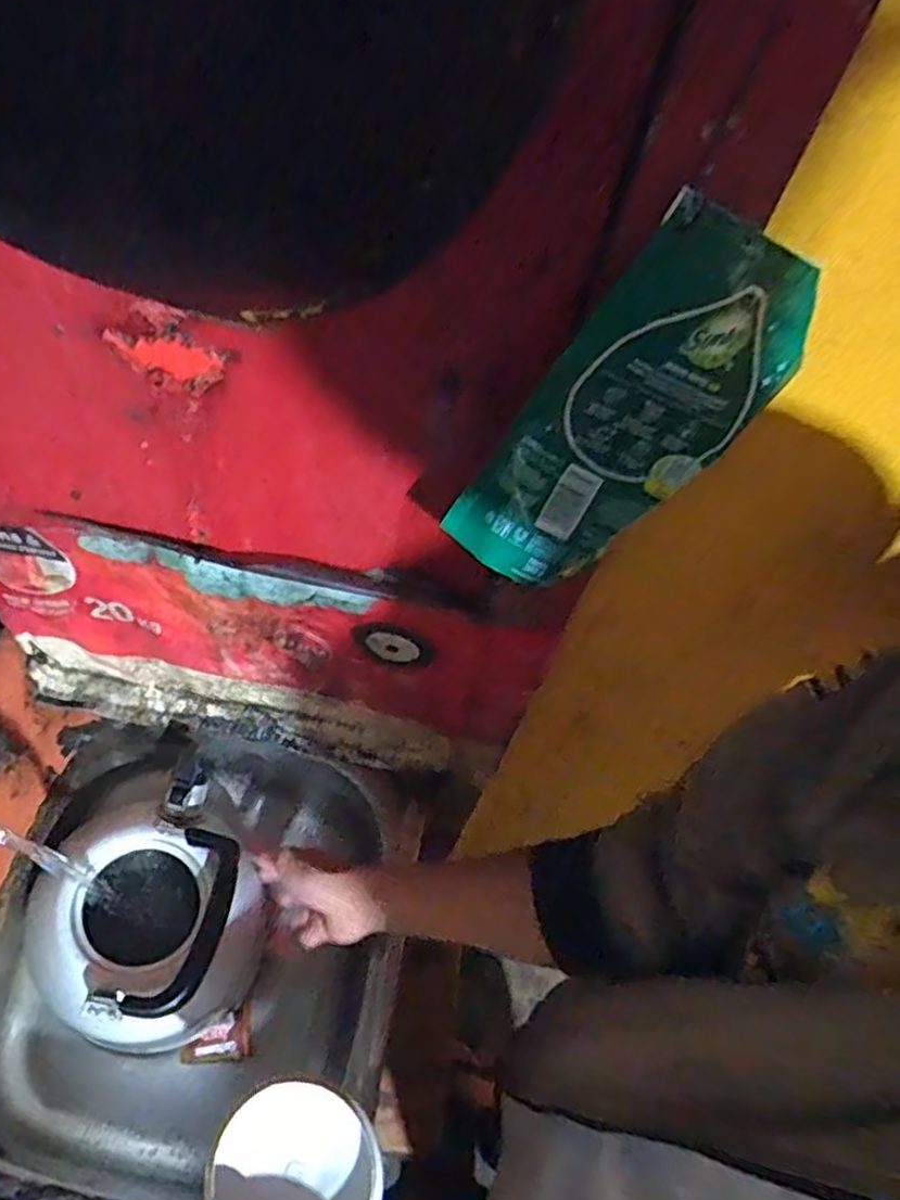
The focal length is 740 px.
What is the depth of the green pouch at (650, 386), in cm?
35.7
